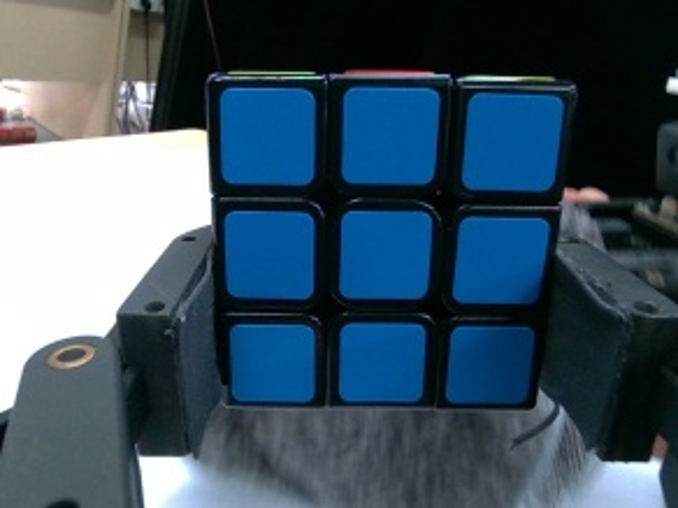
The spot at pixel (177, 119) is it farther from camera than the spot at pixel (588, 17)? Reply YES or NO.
YES

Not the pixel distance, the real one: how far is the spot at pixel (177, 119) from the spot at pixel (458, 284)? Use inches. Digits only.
66.3

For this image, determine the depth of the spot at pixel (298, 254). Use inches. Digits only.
3.5

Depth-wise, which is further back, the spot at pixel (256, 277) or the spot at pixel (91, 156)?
spot at pixel (91, 156)

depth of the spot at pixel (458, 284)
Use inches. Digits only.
3.6

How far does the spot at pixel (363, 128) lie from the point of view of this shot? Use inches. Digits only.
3.3

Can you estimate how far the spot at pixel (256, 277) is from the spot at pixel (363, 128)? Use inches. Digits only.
1.3

